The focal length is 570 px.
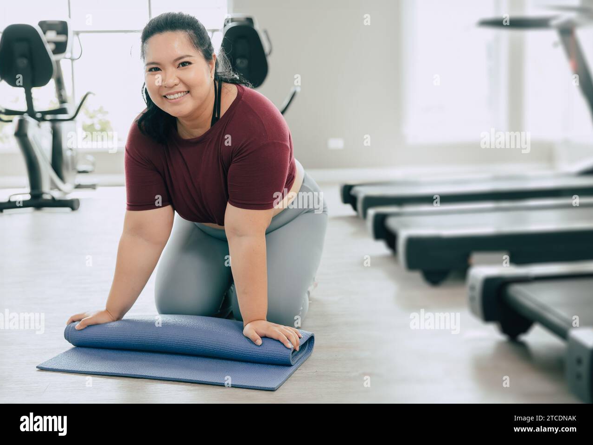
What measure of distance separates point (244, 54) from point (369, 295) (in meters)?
2.22

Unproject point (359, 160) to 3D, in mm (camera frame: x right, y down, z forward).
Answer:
(702, -696, 6432)

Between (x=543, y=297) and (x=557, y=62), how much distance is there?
5919 mm

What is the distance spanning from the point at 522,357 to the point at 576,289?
0.25 metres

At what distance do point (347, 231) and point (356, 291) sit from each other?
4.23 ft

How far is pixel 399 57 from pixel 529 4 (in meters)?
1.63

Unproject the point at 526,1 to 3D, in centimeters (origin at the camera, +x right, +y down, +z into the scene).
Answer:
(262, -253, 655)

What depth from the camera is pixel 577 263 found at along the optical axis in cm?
186

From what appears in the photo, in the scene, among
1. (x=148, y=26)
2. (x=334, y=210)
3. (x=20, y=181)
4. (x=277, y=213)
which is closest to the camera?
(x=148, y=26)

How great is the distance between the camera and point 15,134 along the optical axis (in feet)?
13.2

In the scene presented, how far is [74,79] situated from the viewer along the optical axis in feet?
20.2

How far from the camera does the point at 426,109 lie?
6597mm

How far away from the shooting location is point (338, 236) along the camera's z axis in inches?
131

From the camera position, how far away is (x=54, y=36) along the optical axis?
4.65 meters

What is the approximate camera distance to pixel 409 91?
639 centimetres

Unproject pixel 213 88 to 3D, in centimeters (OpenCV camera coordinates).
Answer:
(-21, -35, 149)

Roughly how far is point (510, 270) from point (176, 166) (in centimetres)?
101

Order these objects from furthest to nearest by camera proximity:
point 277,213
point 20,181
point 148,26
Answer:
1. point 20,181
2. point 277,213
3. point 148,26

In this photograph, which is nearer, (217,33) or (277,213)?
(277,213)

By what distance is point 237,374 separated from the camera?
4.68 ft

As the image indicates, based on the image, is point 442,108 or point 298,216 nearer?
point 298,216

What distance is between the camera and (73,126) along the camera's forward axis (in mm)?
4830

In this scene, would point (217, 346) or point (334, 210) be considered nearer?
point (217, 346)
